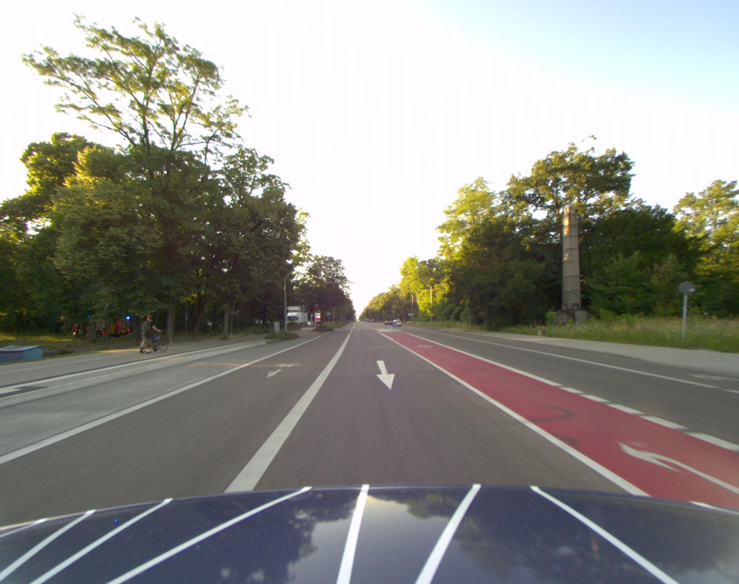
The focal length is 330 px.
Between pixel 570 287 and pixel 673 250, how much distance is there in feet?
26.6

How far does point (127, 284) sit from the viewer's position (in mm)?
20883

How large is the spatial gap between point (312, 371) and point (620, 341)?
17945 mm

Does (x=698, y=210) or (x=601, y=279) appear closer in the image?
(x=601, y=279)

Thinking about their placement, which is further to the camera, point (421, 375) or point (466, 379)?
point (421, 375)

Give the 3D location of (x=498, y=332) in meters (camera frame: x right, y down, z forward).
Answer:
(12.80, 4.18, 32.68)

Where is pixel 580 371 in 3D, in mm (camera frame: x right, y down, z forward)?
(6416, 2463, 9897)

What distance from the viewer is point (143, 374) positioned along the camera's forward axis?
36.0ft

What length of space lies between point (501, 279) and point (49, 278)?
39.9 metres

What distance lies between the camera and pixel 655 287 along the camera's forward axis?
1048 inches

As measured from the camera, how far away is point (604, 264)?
2942 centimetres

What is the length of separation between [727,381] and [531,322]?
85.0 ft

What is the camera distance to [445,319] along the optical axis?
6078 centimetres

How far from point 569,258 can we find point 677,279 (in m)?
7.73

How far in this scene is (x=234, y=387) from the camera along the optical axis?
8.54 m

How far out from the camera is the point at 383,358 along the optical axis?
13.2 m

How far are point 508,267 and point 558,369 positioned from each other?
79.2 feet

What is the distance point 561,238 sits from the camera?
118ft

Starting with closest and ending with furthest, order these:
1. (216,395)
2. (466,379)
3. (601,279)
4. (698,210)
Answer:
(216,395), (466,379), (601,279), (698,210)

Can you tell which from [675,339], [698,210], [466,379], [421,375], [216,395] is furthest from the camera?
[698,210]

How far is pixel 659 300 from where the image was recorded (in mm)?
25824

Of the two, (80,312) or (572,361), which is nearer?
(572,361)

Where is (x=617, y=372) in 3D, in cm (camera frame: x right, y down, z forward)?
(757, 248, 993)
